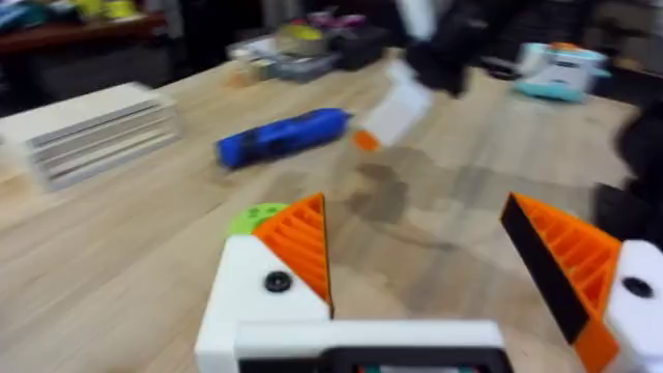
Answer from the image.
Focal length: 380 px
Q1. Between the point at (244, 87) and the point at (18, 17), how far is it, in cm?
A1. About 102.6 cm apart.

Q2. Would you say the point at (18, 17) or the point at (482, 155) is farther from the camera?
A2. The farther one is the point at (18, 17).

Q3. Determine whether the point at (437, 110) is positioned at a distance of less than 100 cm from the camera. (yes/no)
A3. Yes.

Q4. Kindly provide the distance between the point at (353, 58) and the point at (407, 166). Use cm.
A4. 36.1 cm

Q5. I want to know how far the point at (353, 58) is from the camera. Use cm.
A5. Roughly 79.2 cm from the viewpoint.

Q6. How far is the point at (117, 325) from me, looking through this camera, in cm?
A6. Roughly 30.9 cm.

